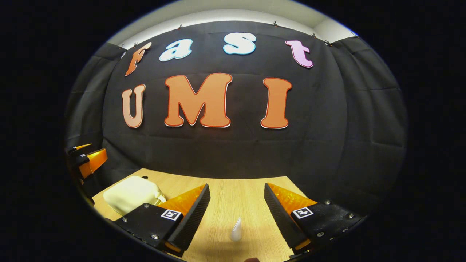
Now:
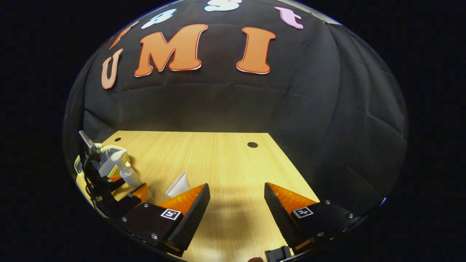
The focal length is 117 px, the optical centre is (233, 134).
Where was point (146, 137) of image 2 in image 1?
[174, 180]
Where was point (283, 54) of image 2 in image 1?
[298, 105]
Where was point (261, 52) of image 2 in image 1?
[281, 107]
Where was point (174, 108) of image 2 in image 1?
[204, 159]
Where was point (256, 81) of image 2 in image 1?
[277, 135]
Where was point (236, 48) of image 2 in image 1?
[258, 103]
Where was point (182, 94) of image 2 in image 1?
[212, 148]
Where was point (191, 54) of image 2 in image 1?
[221, 111]
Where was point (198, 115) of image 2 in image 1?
[227, 166]
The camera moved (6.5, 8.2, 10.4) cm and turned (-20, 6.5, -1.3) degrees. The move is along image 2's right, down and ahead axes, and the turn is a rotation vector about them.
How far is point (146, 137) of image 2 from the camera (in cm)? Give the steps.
Same point in image 1: (174, 180)
Lens distortion: too large to triangulate
Depth by eye ≈ 55.1 cm
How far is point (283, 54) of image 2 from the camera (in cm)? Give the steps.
Same point in image 1: (298, 105)
Lens distortion: too large to triangulate
Depth by eye ≈ 41.7 cm
